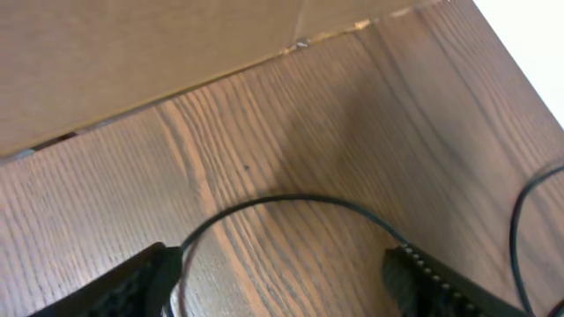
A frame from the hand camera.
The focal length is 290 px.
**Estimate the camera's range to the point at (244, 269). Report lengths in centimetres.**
Approximately 21.6 cm.

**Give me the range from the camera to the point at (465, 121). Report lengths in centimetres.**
It's roughly 28.3 cm from the lens.

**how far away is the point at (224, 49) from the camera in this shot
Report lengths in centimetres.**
Close to 21.8 cm.

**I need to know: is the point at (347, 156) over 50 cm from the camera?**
no

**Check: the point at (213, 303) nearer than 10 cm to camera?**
no

